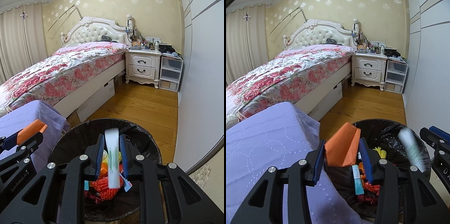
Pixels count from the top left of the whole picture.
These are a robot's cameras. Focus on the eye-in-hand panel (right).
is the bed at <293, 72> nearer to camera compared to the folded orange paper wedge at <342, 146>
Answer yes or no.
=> No.
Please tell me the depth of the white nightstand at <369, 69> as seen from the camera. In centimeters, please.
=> 143.7 centimeters.
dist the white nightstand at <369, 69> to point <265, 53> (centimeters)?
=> 277.7 centimeters.
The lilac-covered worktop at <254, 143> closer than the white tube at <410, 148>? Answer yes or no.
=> Yes.
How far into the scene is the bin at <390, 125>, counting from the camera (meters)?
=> 0.296 meters.
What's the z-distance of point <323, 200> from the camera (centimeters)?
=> 9.6 centimeters.
